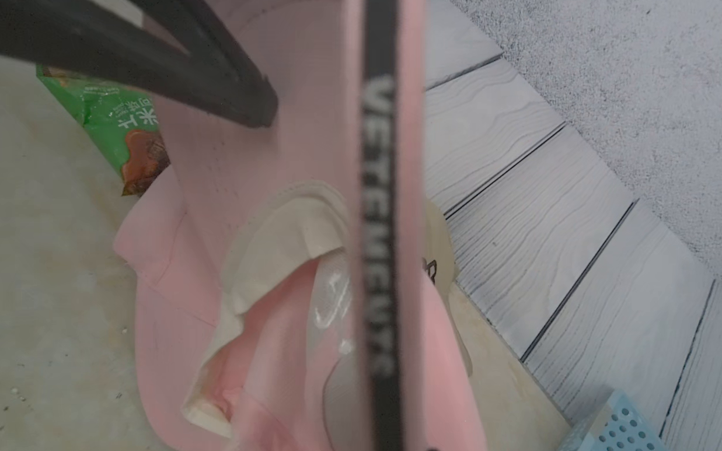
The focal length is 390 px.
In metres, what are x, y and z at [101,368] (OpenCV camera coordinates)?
(-0.168, 0.088, 0.273)

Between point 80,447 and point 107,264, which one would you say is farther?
point 107,264

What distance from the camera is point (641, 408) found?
44.5 cm

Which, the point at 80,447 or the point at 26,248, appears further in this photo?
the point at 26,248

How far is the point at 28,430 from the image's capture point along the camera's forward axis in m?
0.238

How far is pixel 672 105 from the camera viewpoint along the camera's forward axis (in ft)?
1.338

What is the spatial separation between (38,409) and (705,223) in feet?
1.993

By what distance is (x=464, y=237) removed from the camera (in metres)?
0.560

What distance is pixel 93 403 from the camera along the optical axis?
0.260 m

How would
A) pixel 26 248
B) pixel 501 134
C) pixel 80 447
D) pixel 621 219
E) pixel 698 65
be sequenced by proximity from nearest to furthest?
pixel 80 447
pixel 26 248
pixel 698 65
pixel 621 219
pixel 501 134

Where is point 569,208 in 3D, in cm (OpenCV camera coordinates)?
(27.1, -1.9, 48.0)

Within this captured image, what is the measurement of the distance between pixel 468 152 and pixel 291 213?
1.536 feet

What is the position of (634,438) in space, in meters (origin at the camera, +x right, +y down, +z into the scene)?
(0.300, 0.217, 0.394)

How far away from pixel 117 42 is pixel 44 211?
0.984 ft

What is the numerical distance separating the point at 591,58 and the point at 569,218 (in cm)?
18.3

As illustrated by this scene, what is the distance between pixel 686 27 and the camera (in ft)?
1.277

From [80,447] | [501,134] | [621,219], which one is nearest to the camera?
[80,447]

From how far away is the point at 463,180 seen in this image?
55.2 centimetres

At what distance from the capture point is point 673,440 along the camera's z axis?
1.401ft

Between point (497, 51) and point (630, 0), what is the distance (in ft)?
0.507

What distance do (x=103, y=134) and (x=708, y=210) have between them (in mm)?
607

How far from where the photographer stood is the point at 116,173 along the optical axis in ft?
1.223
